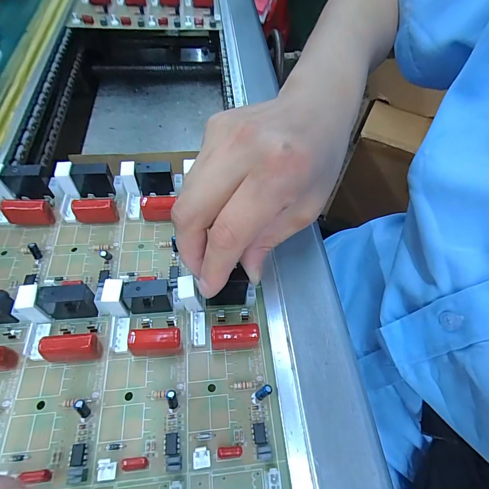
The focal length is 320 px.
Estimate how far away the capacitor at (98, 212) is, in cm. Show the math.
Opposite edges: (72, 211), (117, 210)
True span ≈ 3.2 cm
Span in the image = √((117 - 72)² + (211 - 210)²) = 45 px
Distance = focal length · true span / span in the image = 320 · 3.2 / 45 = 22.8 cm
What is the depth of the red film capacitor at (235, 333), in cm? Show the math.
Opposite edges: (211, 333), (259, 332)
True span ≈ 2.8 cm
Span in the image = √((259 - 211)² + (333 - 332)²) = 48 px
Distance = focal length · true span / span in the image = 320 · 2.8 / 48 = 18.7 cm
